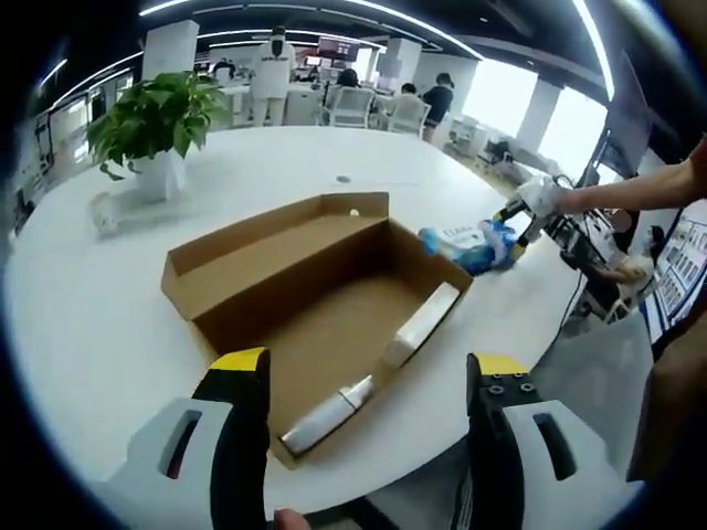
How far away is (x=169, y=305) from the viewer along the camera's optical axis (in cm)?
24.4

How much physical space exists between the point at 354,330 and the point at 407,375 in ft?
0.298

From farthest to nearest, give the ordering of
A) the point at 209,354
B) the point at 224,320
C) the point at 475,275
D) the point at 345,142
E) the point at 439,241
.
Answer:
the point at 345,142 > the point at 475,275 > the point at 439,241 > the point at 224,320 > the point at 209,354

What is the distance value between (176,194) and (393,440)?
2.095ft

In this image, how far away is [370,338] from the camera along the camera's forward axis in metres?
0.290

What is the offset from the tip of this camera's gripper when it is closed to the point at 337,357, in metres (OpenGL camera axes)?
(-0.029, -0.070, -0.138)

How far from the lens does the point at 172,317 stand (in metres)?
0.234

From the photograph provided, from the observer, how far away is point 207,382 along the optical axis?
6.6 cm

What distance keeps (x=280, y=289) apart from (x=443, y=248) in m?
0.268

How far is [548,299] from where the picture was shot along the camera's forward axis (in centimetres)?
42.5

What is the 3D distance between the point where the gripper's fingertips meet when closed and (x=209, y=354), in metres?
0.131

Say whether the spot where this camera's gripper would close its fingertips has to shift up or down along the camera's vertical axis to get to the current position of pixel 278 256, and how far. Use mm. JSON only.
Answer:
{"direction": "up", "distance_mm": 51}

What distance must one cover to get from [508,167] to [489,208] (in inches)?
170.62

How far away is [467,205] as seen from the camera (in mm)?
657

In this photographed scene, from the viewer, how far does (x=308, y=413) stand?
0.190 metres

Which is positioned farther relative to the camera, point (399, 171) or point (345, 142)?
point (345, 142)

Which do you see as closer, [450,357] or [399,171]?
[450,357]

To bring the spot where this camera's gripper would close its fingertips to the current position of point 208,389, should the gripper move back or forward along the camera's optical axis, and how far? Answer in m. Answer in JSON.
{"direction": "back", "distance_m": 0.062}

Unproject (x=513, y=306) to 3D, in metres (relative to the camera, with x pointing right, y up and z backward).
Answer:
(0.293, -0.097, -0.386)

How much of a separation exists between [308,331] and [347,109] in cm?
291.7

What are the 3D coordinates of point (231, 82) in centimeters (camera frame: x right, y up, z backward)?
(-276.3, 365.2, -328.0)

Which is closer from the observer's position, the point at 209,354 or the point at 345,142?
the point at 209,354

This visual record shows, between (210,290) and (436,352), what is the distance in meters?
0.293

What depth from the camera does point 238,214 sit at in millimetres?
411

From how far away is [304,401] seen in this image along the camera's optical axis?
0.214 metres

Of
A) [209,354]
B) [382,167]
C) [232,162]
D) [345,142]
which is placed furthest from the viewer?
[345,142]

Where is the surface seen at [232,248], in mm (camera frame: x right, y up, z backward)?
(-201, 12, -320)
